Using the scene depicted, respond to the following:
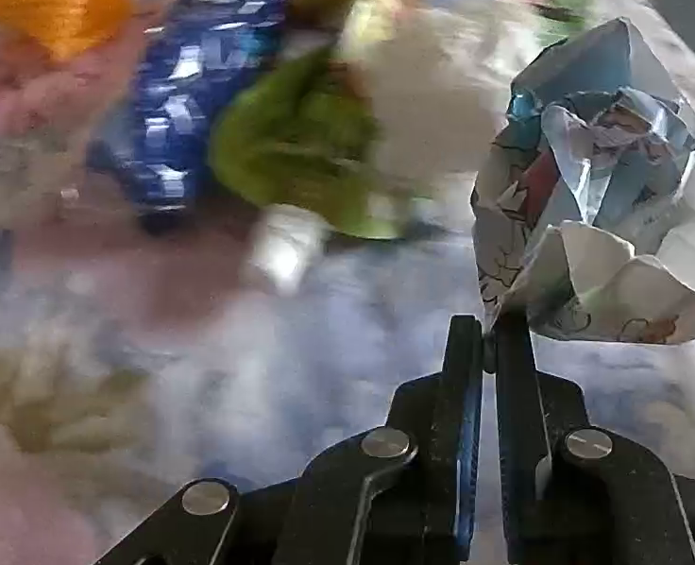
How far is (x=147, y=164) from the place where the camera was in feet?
0.563

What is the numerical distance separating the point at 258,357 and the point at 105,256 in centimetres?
6.8

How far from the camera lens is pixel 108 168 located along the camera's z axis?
17.1 cm

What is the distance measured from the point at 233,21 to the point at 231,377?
0.395ft

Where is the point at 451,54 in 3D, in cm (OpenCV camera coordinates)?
(3.0, -6.9, 16.6)

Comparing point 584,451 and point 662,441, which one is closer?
point 584,451

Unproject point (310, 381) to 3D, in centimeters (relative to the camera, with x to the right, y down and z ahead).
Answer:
(-1.2, 2.9, 17.2)

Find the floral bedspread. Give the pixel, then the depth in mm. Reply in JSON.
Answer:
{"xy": [38, 414], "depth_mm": 163}

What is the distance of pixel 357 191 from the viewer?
190mm

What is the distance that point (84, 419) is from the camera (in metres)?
0.163

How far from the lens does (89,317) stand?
0.595 feet

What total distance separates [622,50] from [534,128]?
0.028 meters

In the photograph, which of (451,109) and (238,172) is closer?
(451,109)

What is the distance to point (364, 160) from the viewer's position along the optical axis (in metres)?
0.189

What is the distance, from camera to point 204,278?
190 mm

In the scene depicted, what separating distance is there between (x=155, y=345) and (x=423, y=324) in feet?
0.278

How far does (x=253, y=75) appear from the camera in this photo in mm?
197

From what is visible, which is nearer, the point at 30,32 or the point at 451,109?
the point at 451,109
